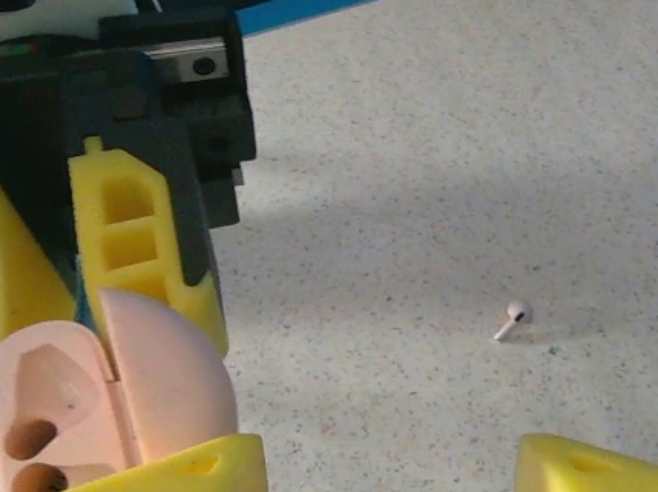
Q: As seen in the picture, which way should the gripper move horizontally to make room between itself and the tiny pale earbud at [511, 318]?
A: left
Q: Looking at the picture, would you say the tiny pale earbud at [511, 318] is left or right of the lid at [172, 380]?
A: right
Q: Relative to where the tiny pale earbud at [511, 318] is, is the lid at [172, 380] farther from the lens or closer to it?
A: closer
